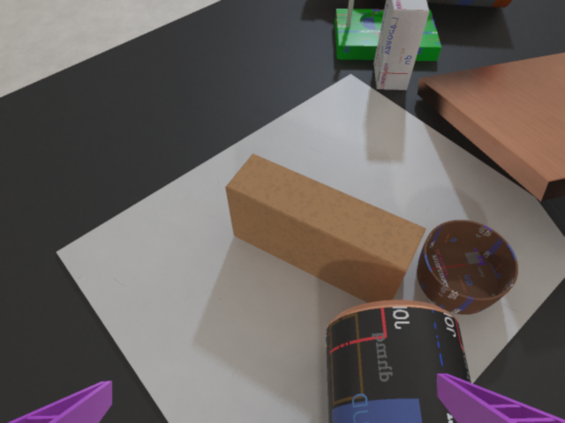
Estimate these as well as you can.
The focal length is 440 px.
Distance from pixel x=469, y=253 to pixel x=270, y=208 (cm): 13.6
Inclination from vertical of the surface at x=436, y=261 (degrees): 90
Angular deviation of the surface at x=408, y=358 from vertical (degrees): 88
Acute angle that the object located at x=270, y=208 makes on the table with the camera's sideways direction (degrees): 30
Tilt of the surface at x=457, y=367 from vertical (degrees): 50
